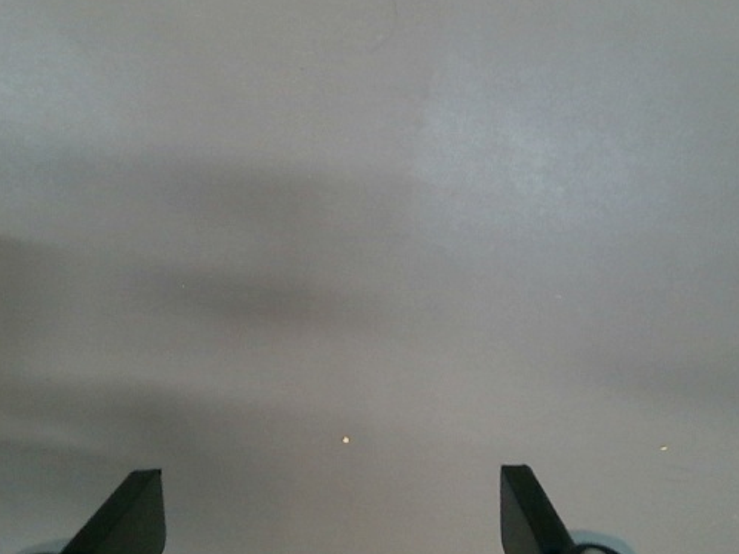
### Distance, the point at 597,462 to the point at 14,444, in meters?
Around 0.462 m, point to point.

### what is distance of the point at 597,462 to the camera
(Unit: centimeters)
Maybe 44.1 cm.

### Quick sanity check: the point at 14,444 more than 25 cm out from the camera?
yes

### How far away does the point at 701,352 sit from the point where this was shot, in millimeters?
About 422 mm from the camera.

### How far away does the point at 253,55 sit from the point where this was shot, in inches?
That's 15.7 in.

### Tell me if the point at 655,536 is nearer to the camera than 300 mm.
no

